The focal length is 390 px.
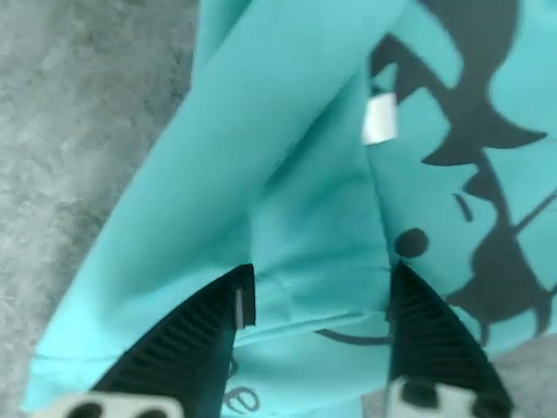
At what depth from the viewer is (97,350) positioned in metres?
0.136

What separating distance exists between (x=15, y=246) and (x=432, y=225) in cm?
14.4

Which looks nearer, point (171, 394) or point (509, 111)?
point (171, 394)

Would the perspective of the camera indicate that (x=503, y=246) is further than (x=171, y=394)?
Yes

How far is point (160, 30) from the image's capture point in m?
0.112

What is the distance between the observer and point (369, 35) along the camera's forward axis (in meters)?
0.105

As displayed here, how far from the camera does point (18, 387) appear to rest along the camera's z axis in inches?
6.53

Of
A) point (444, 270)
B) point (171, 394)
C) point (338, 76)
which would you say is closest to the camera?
point (171, 394)

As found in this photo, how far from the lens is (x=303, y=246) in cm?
12.3

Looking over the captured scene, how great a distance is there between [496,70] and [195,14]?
0.283ft

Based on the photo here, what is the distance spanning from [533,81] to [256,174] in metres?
0.084

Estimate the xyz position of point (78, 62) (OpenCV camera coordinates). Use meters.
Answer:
(-0.058, -0.043, 0.115)

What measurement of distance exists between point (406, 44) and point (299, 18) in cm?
3.3

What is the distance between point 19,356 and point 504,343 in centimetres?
18.4

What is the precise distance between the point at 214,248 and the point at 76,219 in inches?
1.98

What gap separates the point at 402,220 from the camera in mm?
126

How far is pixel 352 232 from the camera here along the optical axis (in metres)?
0.120

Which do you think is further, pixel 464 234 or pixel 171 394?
pixel 464 234

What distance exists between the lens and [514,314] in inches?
5.20

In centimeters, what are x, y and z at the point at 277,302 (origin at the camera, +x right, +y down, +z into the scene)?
(0.0, 3.0, 12.4)

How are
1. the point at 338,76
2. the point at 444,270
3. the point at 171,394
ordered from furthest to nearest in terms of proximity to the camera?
1. the point at 444,270
2. the point at 338,76
3. the point at 171,394

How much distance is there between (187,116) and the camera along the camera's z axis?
0.346ft

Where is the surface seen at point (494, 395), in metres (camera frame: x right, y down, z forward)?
(0.042, 0.036, 0.076)
